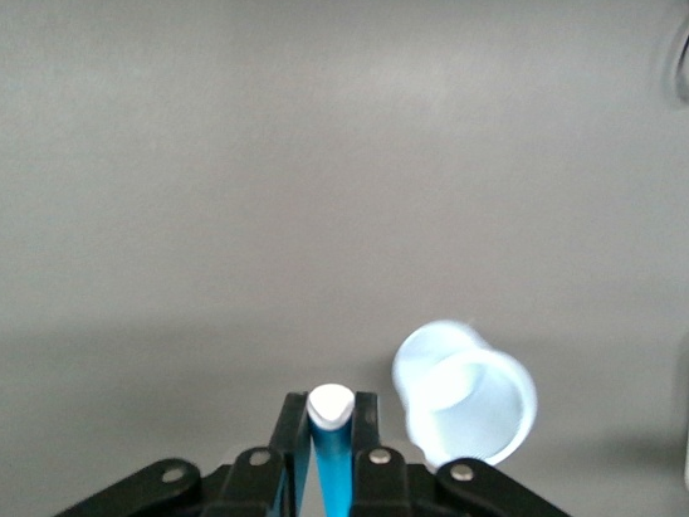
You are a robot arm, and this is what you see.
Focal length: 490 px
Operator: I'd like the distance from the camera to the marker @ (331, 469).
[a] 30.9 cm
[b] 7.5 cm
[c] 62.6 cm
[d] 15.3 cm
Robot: [d] 15.3 cm
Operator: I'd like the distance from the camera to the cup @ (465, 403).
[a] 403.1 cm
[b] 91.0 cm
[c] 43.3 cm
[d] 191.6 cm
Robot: [c] 43.3 cm
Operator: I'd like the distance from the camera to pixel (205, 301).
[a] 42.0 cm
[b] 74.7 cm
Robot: [a] 42.0 cm
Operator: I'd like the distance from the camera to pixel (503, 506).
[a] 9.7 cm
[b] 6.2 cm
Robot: [a] 9.7 cm
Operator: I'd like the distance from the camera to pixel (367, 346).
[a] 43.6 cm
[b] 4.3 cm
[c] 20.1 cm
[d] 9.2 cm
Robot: [a] 43.6 cm
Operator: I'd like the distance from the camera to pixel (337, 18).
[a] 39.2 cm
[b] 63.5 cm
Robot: [a] 39.2 cm
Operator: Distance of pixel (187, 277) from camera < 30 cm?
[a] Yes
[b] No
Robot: [b] No
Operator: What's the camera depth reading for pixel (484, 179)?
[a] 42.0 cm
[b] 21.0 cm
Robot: [a] 42.0 cm
